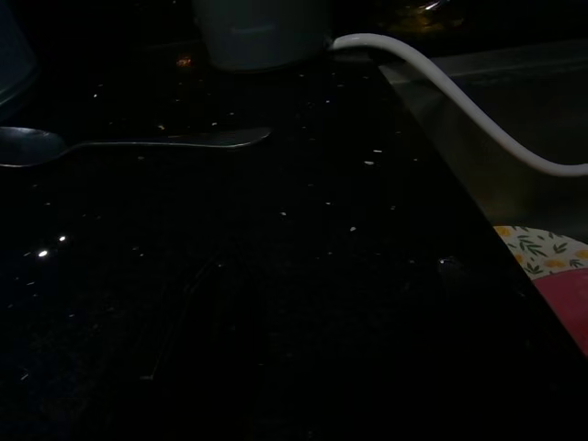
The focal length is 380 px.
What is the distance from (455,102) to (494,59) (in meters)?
0.063

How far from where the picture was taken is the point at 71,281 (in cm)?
14.3

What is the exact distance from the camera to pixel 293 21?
0.276 m

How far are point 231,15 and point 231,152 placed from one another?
12.8 cm

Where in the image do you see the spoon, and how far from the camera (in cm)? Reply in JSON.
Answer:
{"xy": [130, 141], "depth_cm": 22.9}

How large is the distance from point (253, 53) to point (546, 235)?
13.90 inches

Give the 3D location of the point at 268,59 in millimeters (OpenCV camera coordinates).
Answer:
(-22, -127, 288)

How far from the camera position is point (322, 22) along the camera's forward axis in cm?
29.5

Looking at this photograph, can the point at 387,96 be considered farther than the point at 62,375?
Yes

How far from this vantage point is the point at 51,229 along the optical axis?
0.552 feet

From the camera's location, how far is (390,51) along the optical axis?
1.021 ft

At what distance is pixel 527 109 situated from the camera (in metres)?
0.337

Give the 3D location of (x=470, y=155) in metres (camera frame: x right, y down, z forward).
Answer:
(0.163, -0.062, 0.346)

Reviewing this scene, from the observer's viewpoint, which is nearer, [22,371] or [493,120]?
[22,371]

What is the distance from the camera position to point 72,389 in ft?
0.380

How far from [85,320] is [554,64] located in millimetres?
394

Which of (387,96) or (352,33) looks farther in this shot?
(352,33)

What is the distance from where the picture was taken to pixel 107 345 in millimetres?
123
